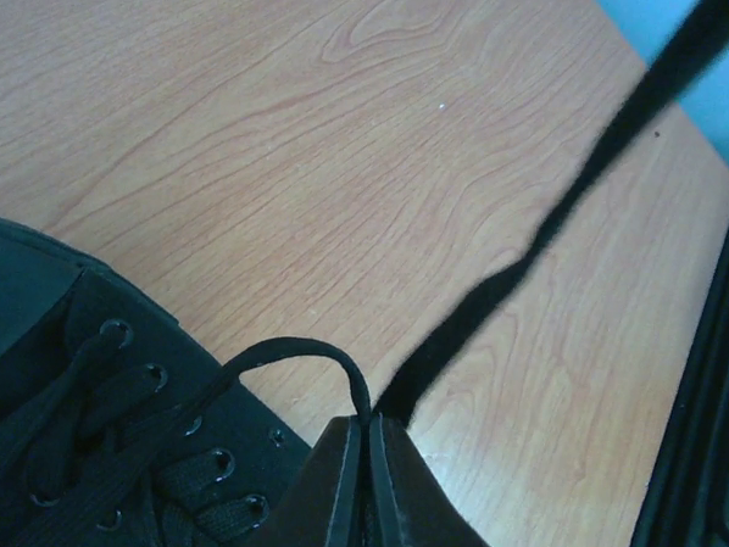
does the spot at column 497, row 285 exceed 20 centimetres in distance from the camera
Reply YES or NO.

YES.

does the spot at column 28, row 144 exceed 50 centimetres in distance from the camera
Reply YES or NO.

NO.

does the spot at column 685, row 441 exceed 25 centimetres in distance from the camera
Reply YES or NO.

YES.

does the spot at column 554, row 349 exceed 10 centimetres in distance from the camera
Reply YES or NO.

YES.

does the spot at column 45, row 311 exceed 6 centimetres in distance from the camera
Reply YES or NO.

YES.

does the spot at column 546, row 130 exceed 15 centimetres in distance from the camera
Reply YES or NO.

YES.

